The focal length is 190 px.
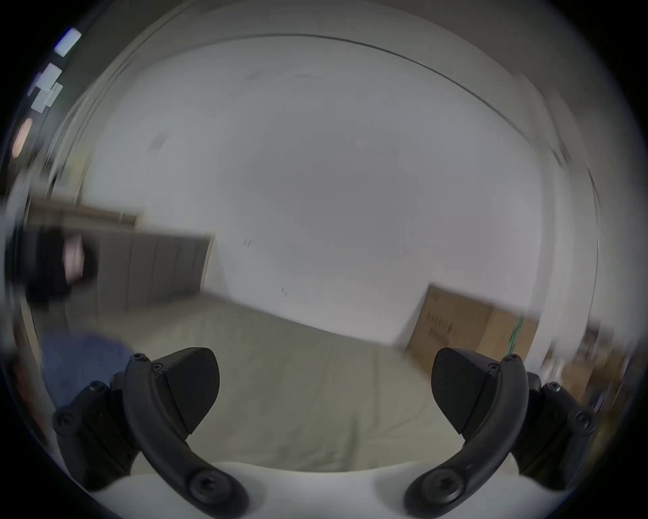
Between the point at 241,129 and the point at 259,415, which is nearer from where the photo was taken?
the point at 259,415

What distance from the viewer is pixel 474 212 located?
1135 mm

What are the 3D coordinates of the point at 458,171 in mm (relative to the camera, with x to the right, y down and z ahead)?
(1029, -676, 1127)

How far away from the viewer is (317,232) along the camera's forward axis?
1.177 meters

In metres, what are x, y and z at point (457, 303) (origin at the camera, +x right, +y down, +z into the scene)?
(0.703, 0.229, 0.837)

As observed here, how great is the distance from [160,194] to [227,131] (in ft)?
2.559

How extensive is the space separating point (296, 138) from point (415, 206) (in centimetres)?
93.2

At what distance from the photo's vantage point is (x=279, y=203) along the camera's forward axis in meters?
1.175

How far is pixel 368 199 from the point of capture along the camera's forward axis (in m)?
1.162

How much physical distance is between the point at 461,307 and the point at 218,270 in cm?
148.9

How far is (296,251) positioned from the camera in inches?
46.59

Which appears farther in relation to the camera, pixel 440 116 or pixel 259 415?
pixel 440 116

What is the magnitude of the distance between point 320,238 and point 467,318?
0.932m

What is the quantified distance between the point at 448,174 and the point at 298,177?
1.086 m

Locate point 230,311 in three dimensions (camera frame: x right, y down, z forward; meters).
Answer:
(-0.551, 0.302, 1.020)

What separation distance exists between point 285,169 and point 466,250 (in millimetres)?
1400

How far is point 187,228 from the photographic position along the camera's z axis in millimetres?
1190

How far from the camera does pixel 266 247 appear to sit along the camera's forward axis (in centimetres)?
118.6

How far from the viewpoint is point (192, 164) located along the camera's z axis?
1.176 m

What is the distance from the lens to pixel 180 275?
2.890 feet

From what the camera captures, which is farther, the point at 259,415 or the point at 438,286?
the point at 438,286
